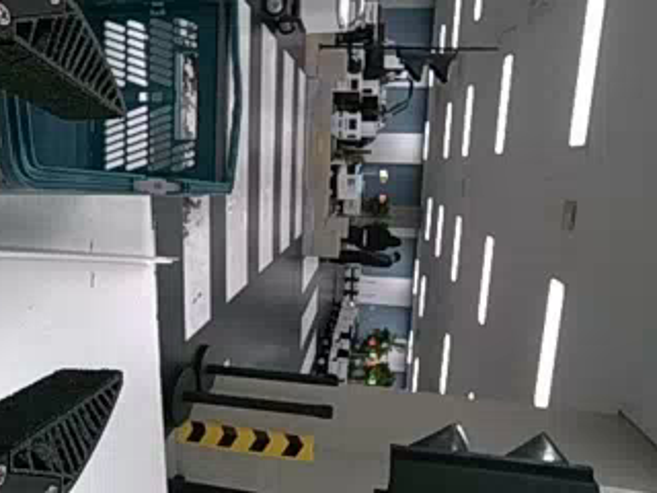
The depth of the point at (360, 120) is 9.06 m.
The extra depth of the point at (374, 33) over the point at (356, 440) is 6.12 m.
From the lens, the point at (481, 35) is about 7.46 m away.
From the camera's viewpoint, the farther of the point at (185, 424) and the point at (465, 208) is the point at (465, 208).
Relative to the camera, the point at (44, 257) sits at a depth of 0.38 m.
